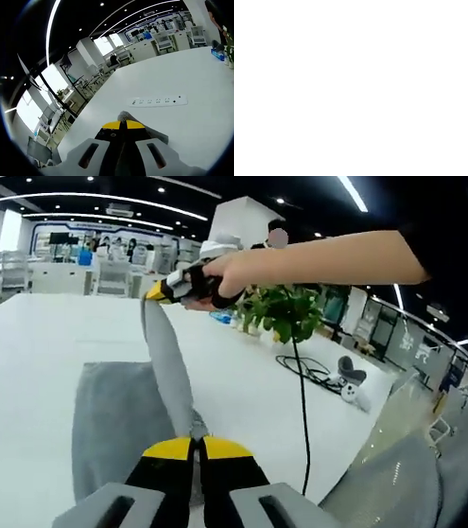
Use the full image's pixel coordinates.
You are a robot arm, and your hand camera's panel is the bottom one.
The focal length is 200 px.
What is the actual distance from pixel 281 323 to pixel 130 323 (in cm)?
58.3

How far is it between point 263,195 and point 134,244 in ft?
13.354

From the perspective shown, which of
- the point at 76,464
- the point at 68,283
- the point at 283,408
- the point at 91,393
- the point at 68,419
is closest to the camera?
the point at 76,464

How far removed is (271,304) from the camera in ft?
2.618

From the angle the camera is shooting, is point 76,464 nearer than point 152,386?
Yes

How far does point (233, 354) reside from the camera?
69.3 centimetres

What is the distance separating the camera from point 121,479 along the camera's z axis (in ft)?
0.604

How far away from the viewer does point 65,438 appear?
18.9 centimetres

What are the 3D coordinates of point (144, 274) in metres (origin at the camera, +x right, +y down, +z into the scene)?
(-1.258, -1.107, 2.508)

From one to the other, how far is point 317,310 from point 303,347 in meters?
0.355

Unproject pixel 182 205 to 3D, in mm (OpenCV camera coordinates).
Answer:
(-1212, -3883, 4168)

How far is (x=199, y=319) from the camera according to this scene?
3.254ft

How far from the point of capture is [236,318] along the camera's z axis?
100.1cm

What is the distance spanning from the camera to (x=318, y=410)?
1.670 feet

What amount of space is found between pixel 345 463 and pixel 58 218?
7582 mm

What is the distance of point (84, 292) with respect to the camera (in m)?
2.017

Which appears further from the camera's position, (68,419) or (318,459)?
(318,459)
